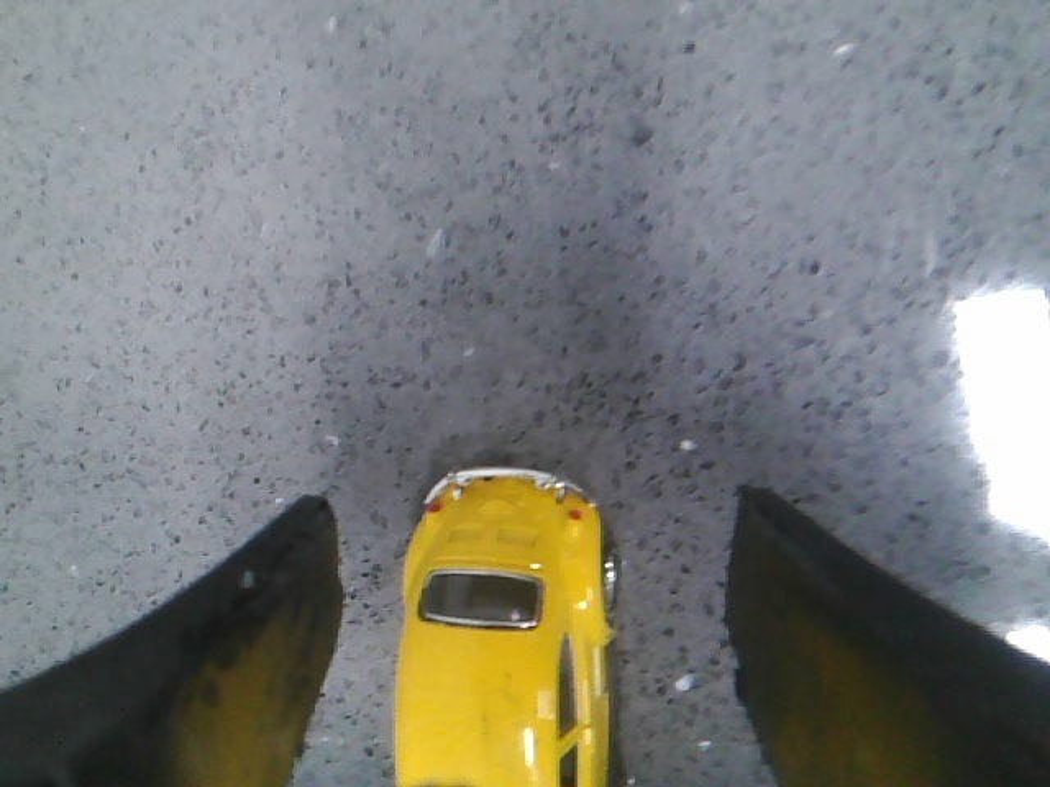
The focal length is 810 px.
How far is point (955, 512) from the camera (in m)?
0.159
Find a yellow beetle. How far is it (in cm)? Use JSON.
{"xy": [509, 561], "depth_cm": 15.9}
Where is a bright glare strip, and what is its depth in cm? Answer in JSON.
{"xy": [1004, 327], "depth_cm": 15.6}
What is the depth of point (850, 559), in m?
0.092
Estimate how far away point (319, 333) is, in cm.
19.7
